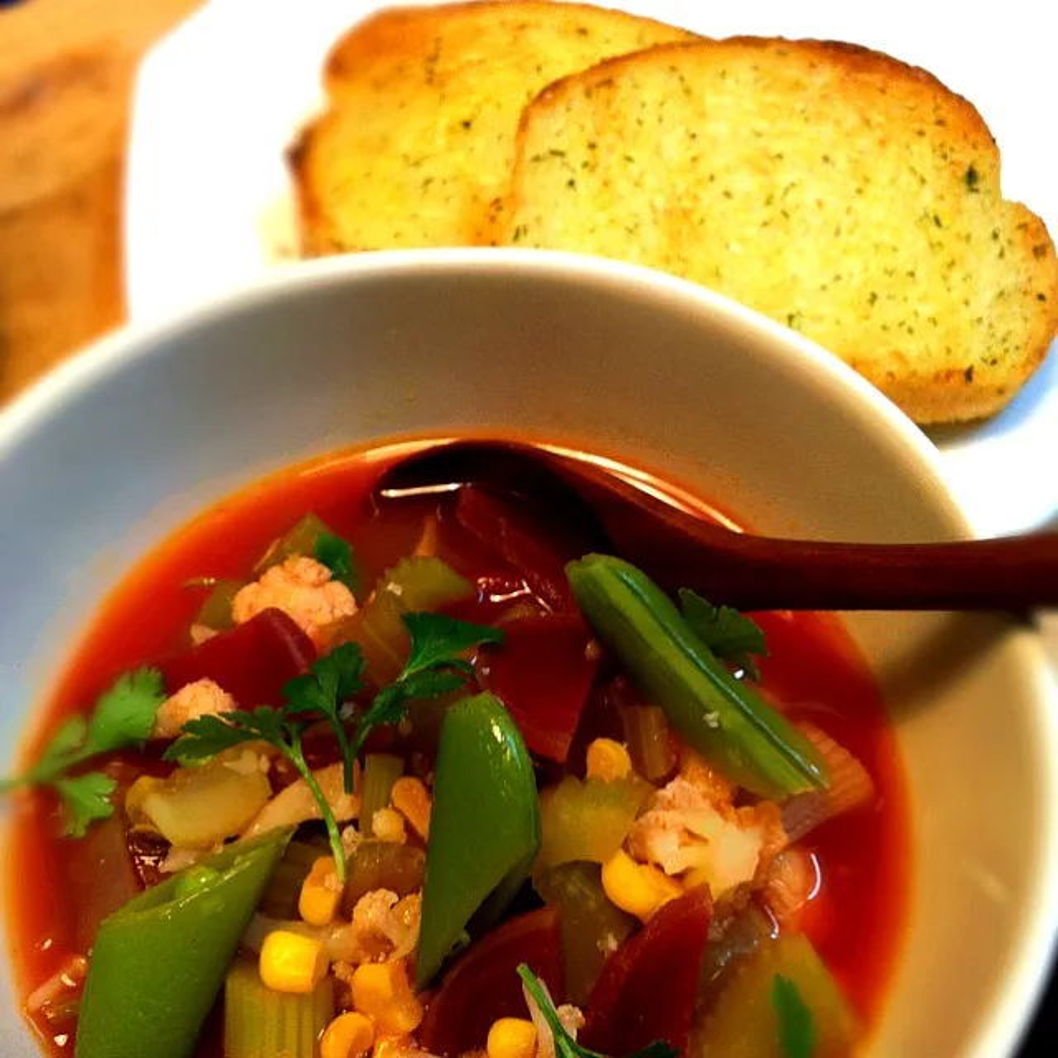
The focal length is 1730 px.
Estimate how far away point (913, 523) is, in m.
0.237
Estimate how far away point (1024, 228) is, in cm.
32.0
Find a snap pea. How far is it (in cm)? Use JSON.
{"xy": [475, 827], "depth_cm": 22.1}
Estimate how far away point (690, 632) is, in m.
0.242
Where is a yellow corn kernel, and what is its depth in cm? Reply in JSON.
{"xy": [637, 886], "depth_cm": 22.8}
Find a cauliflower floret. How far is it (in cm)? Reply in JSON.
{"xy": [706, 837], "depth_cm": 23.3}
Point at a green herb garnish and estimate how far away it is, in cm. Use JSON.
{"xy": [331, 696], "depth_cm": 23.9}
